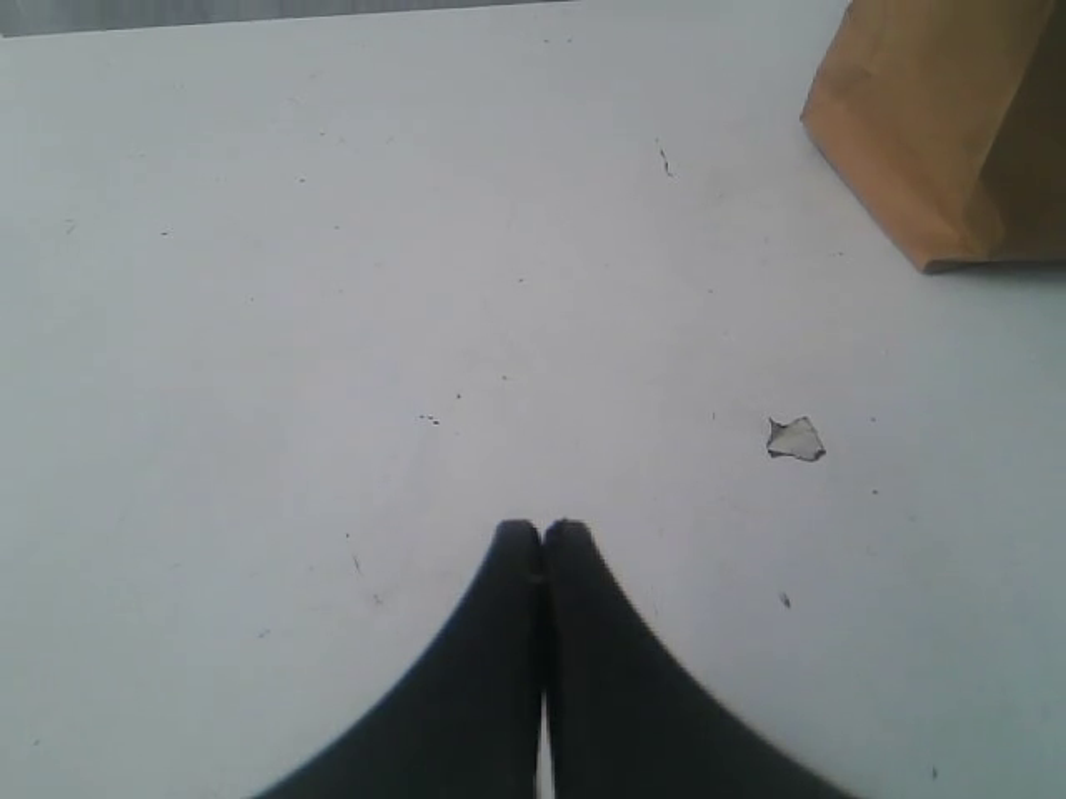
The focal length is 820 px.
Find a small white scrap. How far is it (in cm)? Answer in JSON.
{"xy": [793, 440], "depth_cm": 28.8}
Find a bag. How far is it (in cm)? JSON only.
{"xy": [935, 109], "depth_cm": 33.8}
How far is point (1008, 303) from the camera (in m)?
0.340
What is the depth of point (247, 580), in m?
0.254
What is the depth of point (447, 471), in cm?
28.4
